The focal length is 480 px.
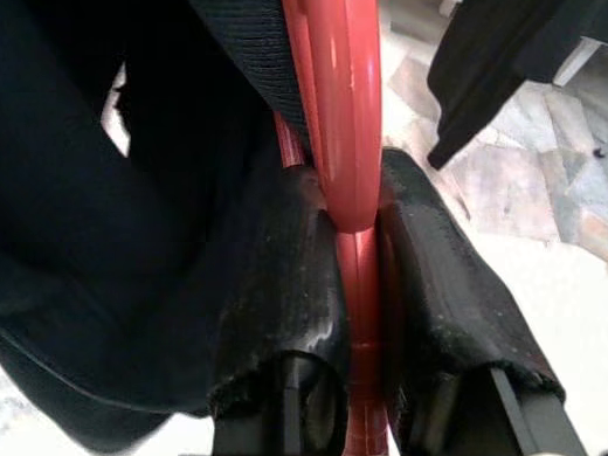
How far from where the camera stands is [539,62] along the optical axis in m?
0.860

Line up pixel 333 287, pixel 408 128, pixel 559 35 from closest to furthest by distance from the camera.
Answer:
pixel 333 287, pixel 559 35, pixel 408 128

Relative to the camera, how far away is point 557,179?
4.189 ft

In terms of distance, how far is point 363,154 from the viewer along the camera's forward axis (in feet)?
0.200

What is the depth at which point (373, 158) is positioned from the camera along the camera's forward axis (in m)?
0.062

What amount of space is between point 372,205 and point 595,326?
117.1 centimetres

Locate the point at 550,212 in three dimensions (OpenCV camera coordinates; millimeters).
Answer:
(611, -40, 1198)

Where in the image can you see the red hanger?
(332, 84)

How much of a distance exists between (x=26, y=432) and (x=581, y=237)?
48.30 inches

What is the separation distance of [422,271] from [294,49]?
38 mm

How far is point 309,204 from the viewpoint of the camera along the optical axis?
0.226ft

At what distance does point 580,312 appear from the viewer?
3.448 feet

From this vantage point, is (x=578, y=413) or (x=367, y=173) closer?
(x=367, y=173)

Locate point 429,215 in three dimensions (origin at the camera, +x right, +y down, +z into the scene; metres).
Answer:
(0.018, -0.002, 0.068)

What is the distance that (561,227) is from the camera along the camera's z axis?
1.179 meters

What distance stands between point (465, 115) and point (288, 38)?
106.6 cm

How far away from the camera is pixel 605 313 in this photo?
1.065 meters

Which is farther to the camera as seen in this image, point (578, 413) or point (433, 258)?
point (578, 413)
